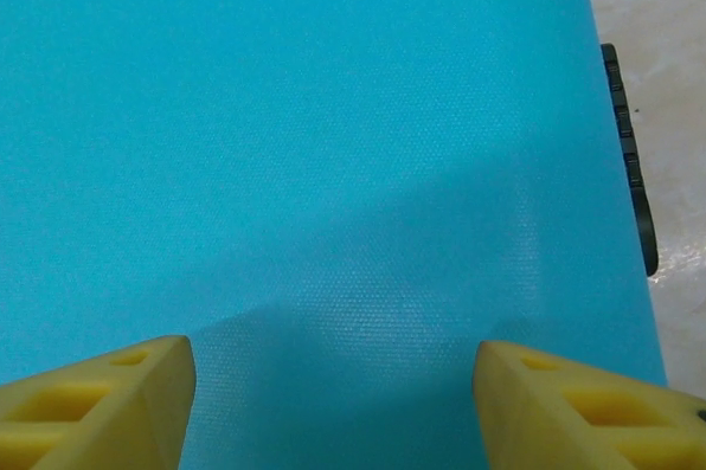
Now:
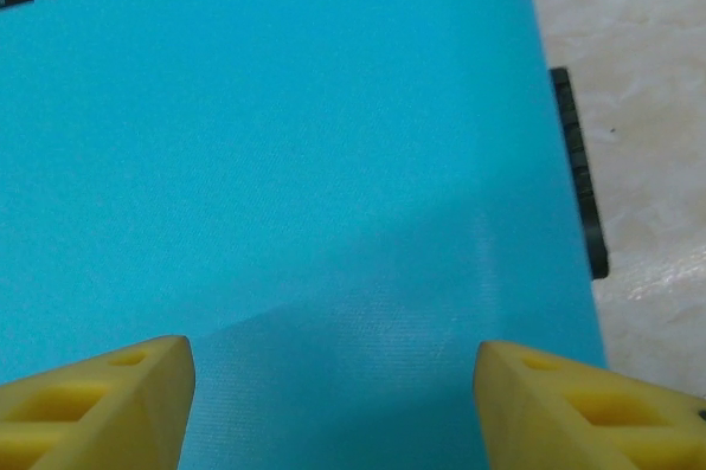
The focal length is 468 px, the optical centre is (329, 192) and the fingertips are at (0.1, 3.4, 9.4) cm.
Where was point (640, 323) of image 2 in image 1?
[664, 312]
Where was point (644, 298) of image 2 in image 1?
[668, 286]
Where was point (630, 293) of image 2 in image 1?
[654, 280]
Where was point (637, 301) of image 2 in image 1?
[661, 289]
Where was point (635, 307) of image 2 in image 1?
[659, 295]
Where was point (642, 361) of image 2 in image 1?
[666, 353]
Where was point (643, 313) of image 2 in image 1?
[667, 301]
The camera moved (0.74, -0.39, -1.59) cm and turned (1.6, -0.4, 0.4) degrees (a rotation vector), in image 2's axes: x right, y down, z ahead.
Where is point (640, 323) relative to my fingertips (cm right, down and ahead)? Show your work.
Match in image 1: (664, 312)
Lens distortion: small
Without the rotation = (664, 312) rotated by (-1.6, 0.4, -0.4) degrees = (672, 324)
Parallax in x = 672 − 640 = 32 px
Pixels from centre = 672 − 329 = 343 px
Depth = (focal length × move right − pixels from centre × move ahead) / parallax = (468 × 0.74 − 343 × (-1.59)) / 32 = (346.32 − (-545.37)) / 32 = 891.69 / 32 = 27.9 cm
Right of the camera ≈ 18.8 cm
Down from the camera ≈ 7.9 cm
Offset = (right, down, depth) − fingertips = (18.8, 7.9, 27.9) − (0.1, 3.4, 9.4) = (18.7, 4.5, 18.5) cm
Between the fingers? no
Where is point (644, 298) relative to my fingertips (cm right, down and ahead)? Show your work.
Match in image 1: (668, 286)
Lens distortion: small
Without the rotation = (668, 286) rotated by (-1.6, 0.4, -0.4) degrees = (676, 298)
Parallax in x = 676 − 644 = 32 px
Pixels from centre = 676 − 329 = 347 px
Depth = (focal length × move right − pixels from centre × move ahead) / parallax = (468 × 0.74 − 347 × (-1.59)) / 32 = (346.32 − (-551.73)) / 32 = 898.05 / 32 = 28.1 cm
Right of the camera ≈ 19.2 cm
Down from the camera ≈ 6.5 cm
Offset = (right, down, depth) − fingertips = (19.2, 6.5, 28.1) − (0.1, 3.4, 9.4) = (19.1, 3.1, 18.7) cm
Between the fingers? no
